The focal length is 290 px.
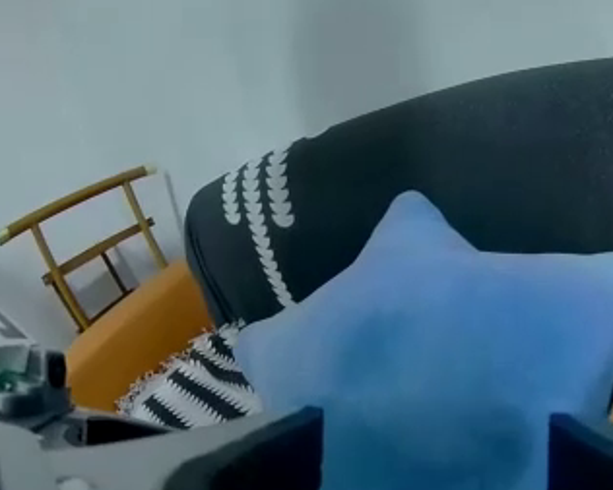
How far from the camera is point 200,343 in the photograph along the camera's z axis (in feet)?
1.849

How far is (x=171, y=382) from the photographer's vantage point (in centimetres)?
49.6

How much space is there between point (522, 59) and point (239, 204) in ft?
1.451

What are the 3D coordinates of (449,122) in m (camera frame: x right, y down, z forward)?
(0.135, -0.129, 0.265)

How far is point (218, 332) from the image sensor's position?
0.583 meters

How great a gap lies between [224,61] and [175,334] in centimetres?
47.6

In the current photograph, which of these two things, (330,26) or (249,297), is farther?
(249,297)

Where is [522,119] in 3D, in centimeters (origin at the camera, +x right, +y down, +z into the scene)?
(19.0, -12.6, 21.4)

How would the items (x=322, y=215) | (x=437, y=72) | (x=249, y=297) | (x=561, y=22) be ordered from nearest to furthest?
(x=561, y=22)
(x=437, y=72)
(x=322, y=215)
(x=249, y=297)

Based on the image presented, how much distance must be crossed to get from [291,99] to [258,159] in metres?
0.101

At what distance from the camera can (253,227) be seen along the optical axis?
1.601 ft

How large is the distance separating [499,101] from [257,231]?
1.241 ft

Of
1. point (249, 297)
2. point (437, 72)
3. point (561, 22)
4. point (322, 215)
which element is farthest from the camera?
point (249, 297)

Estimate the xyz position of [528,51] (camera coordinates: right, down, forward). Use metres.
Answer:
(0.210, -0.217, 0.221)

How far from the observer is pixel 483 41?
0.245 metres

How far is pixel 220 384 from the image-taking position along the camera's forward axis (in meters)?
0.437

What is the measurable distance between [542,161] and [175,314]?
2.059 feet

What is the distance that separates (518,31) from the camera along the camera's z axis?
0.217m

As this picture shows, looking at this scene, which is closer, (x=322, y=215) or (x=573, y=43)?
(x=573, y=43)

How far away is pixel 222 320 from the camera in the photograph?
0.599 meters

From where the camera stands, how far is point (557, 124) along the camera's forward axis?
193 millimetres

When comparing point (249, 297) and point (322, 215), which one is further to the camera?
point (249, 297)

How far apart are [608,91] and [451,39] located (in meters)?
0.178
